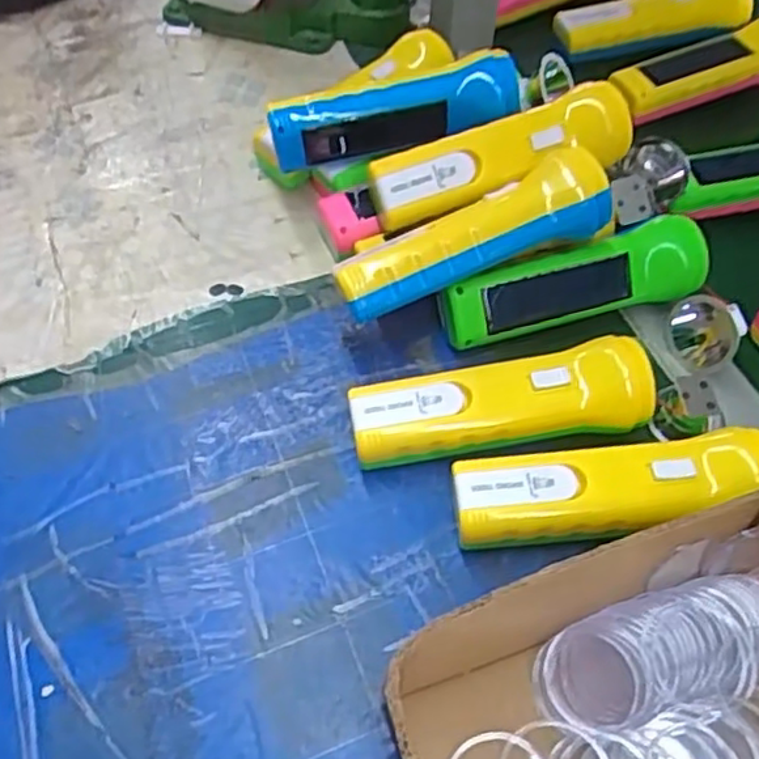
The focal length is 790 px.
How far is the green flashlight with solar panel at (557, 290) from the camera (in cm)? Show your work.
Opposite edges: (444, 328), (707, 245)
Physical size ≈ 16.3 cm
Size in the image = √((707 − 444)² + (328 − 245)²) = 276 px
Depth = focal length × physical size ÷ size in the image = 790 × 16.3 ÷ 276 = 46.7 cm
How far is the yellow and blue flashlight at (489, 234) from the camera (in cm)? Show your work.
Opposite edges: (349, 308), (609, 178)
Physical size ≈ 16.1 cm
Size in the image = √((609 − 349)² + (308 − 178)²) = 291 px
Depth = focal length × physical size ÷ size in the image = 790 × 16.1 ÷ 291 = 43.7 cm
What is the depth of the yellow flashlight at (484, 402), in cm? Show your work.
Opposite edges: (350, 422), (655, 376)
Physical size ≈ 16.4 cm
Size in the image = √((655 − 350)² + (422 − 376)²) = 308 px
Depth = focal length × physical size ÷ size in the image = 790 × 16.4 ÷ 308 = 42.1 cm
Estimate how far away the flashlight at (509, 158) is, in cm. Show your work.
Opposite edges: (370, 193), (630, 112)
Physical size ≈ 16.3 cm
Size in the image = √((630 − 370)² + (193 − 112)²) = 272 px
Depth = focal length × physical size ÷ size in the image = 790 × 16.3 ÷ 272 = 47.3 cm
